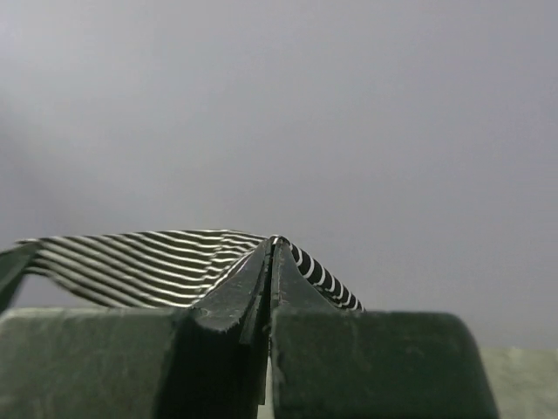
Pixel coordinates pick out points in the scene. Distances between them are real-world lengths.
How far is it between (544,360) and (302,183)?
53.3cm

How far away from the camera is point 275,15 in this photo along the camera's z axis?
0.455 meters

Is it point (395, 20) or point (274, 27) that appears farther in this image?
point (274, 27)

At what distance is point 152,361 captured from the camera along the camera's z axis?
1.21 inches

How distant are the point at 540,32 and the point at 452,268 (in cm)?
36.5

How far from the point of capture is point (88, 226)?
799 mm

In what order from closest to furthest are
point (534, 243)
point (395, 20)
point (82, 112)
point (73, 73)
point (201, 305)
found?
point (201, 305) < point (395, 20) < point (534, 243) < point (73, 73) < point (82, 112)

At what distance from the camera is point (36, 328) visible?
3.3 centimetres

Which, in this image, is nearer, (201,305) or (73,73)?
(201,305)

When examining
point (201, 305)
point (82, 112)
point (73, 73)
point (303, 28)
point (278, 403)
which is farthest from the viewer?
point (82, 112)

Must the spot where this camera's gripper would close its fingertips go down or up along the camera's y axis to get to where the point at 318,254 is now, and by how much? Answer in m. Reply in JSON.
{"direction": "down", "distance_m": 0.070}

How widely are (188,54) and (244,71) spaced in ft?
0.297

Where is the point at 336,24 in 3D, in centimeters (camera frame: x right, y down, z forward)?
(6.6, -23.8, 44.1)

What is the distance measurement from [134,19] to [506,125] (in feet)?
1.799

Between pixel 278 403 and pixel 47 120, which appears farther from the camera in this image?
pixel 47 120

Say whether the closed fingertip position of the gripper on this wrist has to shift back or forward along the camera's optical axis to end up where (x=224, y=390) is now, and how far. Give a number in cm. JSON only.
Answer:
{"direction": "back", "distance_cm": 9.4}

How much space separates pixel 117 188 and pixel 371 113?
0.526m

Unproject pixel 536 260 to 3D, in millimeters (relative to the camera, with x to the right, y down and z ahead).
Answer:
(399, 84, 540)

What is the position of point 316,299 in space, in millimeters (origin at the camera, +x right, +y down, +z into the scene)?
(8, 23, 84)

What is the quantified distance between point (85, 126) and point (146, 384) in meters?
0.730

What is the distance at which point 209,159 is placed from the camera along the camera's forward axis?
0.605 metres

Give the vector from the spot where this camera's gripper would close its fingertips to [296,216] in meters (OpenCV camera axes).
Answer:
(0.023, -0.004, 0.468)

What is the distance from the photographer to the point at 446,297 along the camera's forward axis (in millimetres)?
628

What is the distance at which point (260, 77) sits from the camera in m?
0.504

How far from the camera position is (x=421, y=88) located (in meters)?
0.453

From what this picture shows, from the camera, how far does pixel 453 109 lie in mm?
455

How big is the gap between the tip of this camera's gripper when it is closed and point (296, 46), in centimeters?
39.9
